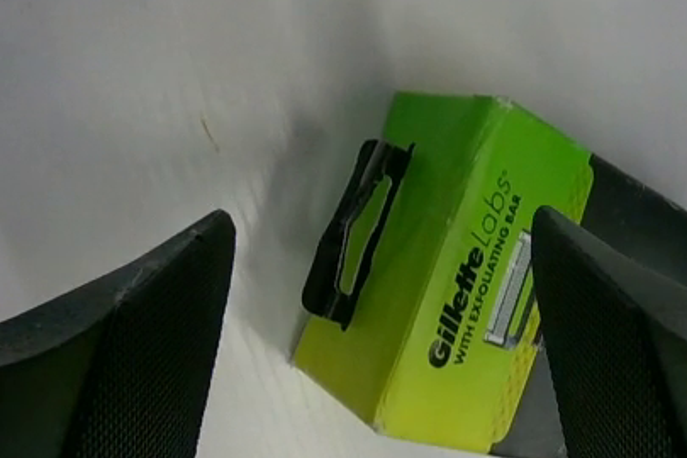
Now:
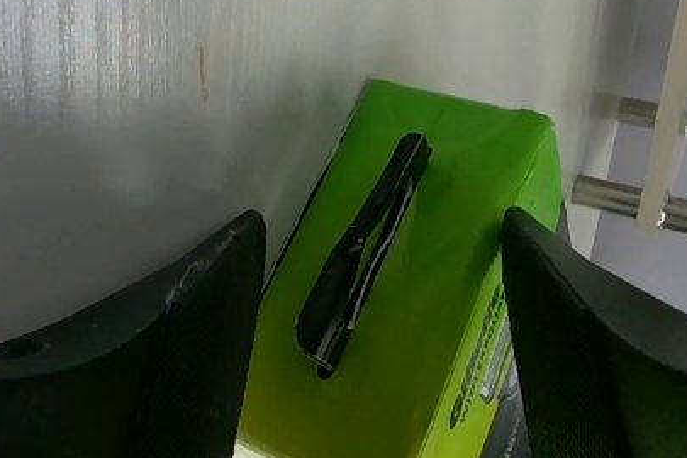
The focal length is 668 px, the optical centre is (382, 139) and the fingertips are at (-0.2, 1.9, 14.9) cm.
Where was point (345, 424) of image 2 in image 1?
[353, 363]
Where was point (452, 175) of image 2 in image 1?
[422, 165]
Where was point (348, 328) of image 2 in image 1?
[346, 293]
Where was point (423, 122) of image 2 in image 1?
[419, 123]
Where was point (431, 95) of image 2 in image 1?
[428, 97]
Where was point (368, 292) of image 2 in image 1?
[369, 265]
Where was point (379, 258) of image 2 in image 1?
[371, 238]
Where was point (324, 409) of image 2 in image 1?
[345, 353]
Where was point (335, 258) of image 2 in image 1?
[324, 244]
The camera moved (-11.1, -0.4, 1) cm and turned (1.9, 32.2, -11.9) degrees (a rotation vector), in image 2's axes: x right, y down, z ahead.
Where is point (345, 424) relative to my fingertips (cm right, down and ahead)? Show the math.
Match in image 1: (353, 363)
Lens distortion: small
Without the rotation = (353, 363) rotated by (-1.9, -32.2, 11.9) degrees = (-149, 386)
Disparity in x = -149 − 345 = -494 px
Pixels from centre = -149 − 382 = -531 px
Depth = (focal length × move right − pixels from centre × move ahead) ÷ disparity = (668 × (-11.1) − (-531) × 1) ÷ (-494) = (-7414.8 − (-531)) ÷ (-494) = -6883.8 ÷ (-494) = 13.9 cm
Right of the camera = (x − centre x) × depth ÷ focal length = (345 − 382) × 13.9 ÷ 668 = -0.8 cm
Down from the camera = (y − centre y) × depth ÷ focal length = (424 − 139) × 13.9 ÷ 668 = 5.9 cm
Offset = (right, down, depth) − fingertips = (-0.8, 5.9, 13.9) − (-0.2, 1.9, 14.9) = (-0.6, 4.0, -1.0) cm
Would closing now pinch that exact spot? no
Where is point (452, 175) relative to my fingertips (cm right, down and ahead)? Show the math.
Match in image 1: (422, 165)
Lens distortion: small
Without the rotation = (422, 165) rotated by (-1.9, -32.2, 11.9) degrees = (8, 158)
Disparity in x = 8 − 452 = -444 px
Pixels from centre = 8 − 382 = -374 px
Depth = (focal length × move right − pixels from centre × move ahead) ÷ disparity = (668 × (-11.1) − (-374) × 1) ÷ (-444) = (-7414.8 − (-374)) ÷ (-444) = -7040.8 ÷ (-444) = 15.9 cm
Right of the camera = (x − centre x) × depth ÷ focal length = (452 − 382) × 15.9 ÷ 668 = 1.7 cm
Down from the camera = (y − centre y) × depth ÷ focal length = (175 − 139) × 15.9 ÷ 668 = 0.9 cm
Offset = (right, down, depth) − fingertips = (1.7, 0.9, 15.9) − (-0.2, 1.9, 14.9) = (1.9, -1.0, 1.0) cm
Would closing now pinch that exact spot? maybe
